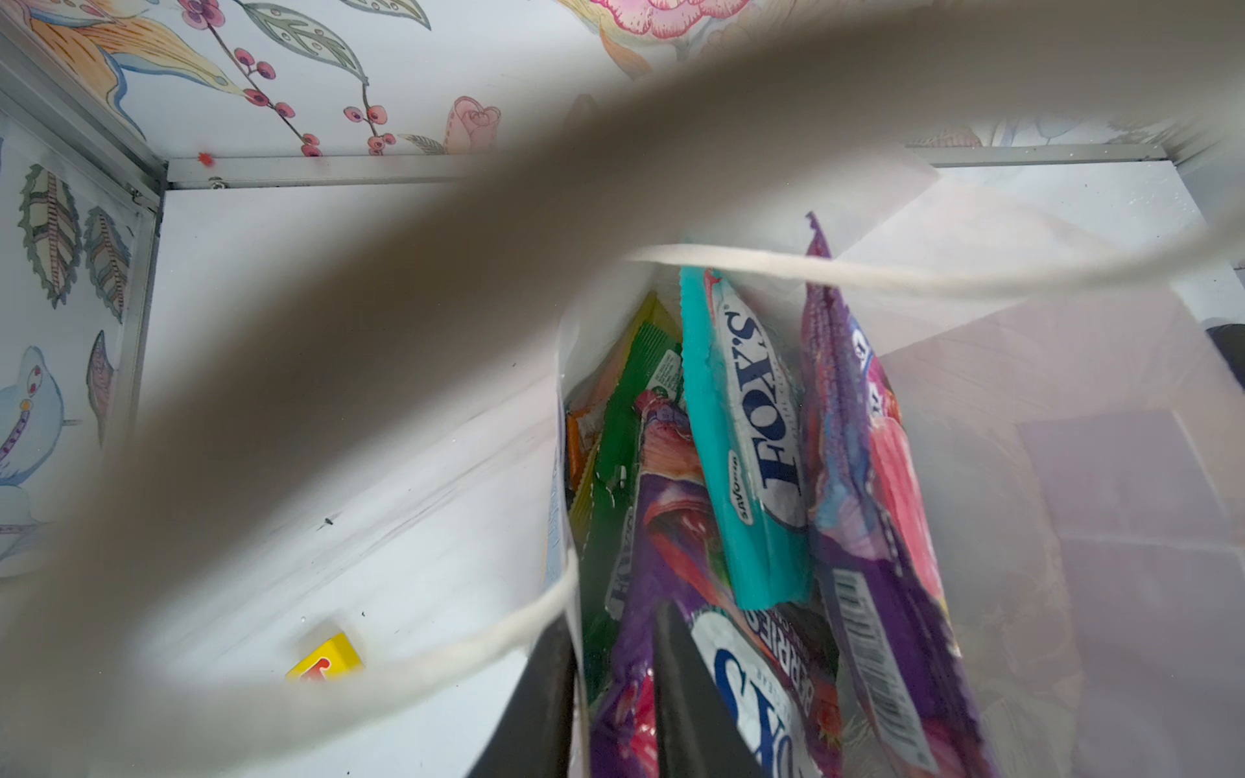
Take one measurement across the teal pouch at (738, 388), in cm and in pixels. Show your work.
Actual span ≈ 12.1 cm
Edges: (714, 271), (784, 601)
Apparent span = √((784 − 714)² + (601 − 271)²) = 337 px
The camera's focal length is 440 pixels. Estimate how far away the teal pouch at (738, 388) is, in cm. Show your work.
Depth = focal length × actual span ÷ apparent span = 440 × 12.1 ÷ 337 = 15.8 cm
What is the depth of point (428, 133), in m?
0.402
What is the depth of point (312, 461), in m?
0.312
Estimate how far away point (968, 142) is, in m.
0.539
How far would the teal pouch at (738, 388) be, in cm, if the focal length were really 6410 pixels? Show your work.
Depth = focal length × actual span ÷ apparent span = 6410 × 12.1 ÷ 337 = 230.2 cm
